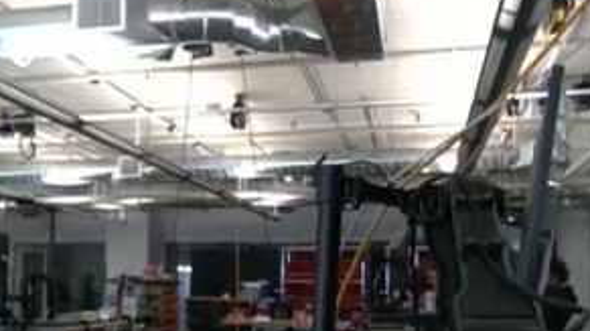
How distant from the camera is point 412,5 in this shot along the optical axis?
3.53 m

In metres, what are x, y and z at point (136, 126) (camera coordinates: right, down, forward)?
(-1.210, -0.285, 5.045)

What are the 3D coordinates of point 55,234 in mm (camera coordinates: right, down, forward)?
(-1827, 526, 4929)

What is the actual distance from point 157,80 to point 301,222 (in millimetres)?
1487

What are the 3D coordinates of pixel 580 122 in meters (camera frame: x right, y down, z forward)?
(1.974, -0.286, 4.641)

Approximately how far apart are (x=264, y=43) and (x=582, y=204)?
8.571 ft

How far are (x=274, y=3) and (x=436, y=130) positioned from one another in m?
2.07

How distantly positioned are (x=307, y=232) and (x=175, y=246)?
101.7cm

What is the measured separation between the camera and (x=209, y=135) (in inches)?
200.54

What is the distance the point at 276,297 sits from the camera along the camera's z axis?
4850mm

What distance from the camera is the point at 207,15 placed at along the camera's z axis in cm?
314.2

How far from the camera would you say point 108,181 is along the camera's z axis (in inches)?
197.15

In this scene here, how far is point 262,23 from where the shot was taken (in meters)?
3.23

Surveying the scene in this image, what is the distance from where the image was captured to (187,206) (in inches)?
197.57

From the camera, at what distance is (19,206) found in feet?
16.14

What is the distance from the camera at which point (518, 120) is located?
4.48 m

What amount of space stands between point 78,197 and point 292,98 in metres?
1.80

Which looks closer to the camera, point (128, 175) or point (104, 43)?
point (104, 43)

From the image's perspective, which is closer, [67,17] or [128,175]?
[67,17]

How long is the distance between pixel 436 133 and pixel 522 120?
0.79m
